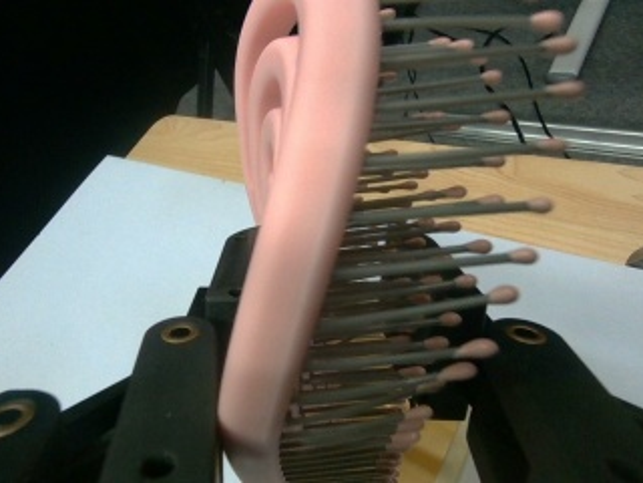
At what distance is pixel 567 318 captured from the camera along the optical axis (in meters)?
0.262

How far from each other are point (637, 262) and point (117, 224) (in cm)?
43.3

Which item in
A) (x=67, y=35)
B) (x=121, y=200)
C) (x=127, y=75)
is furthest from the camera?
(x=127, y=75)

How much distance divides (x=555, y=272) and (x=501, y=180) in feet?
0.327

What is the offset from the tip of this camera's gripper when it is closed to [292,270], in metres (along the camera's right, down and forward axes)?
(-0.002, -0.005, -0.061)

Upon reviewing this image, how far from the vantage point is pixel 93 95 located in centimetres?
107.1

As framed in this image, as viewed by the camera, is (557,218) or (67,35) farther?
(67,35)

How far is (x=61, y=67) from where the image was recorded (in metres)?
0.978

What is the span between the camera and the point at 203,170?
0.475 m

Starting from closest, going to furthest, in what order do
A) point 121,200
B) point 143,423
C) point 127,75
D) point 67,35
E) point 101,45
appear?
point 143,423 → point 121,200 → point 67,35 → point 101,45 → point 127,75

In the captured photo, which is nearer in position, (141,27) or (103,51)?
(103,51)

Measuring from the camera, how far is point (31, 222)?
0.920m

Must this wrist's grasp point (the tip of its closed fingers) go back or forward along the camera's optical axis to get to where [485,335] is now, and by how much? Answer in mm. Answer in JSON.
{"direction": "back", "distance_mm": 34}

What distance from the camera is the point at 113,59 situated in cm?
112.4

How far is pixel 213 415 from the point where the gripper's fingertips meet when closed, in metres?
0.059

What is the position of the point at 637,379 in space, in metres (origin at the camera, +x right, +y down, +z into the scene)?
(0.161, 0.070, 0.237)

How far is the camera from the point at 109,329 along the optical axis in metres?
0.356

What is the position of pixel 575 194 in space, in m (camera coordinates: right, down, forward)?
(0.181, -0.034, 0.330)

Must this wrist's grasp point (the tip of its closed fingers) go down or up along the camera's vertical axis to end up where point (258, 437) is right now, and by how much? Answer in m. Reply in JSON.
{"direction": "down", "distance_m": 0.018}

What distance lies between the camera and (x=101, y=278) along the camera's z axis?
39.4 centimetres

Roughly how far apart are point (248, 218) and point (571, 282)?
0.245 m

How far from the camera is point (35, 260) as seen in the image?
0.441 m

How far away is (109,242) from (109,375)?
146mm

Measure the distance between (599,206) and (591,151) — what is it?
856mm

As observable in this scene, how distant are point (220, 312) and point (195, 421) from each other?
27mm

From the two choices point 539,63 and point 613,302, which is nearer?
point 613,302

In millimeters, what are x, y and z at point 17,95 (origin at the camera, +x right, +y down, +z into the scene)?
(-658, -316, 880)
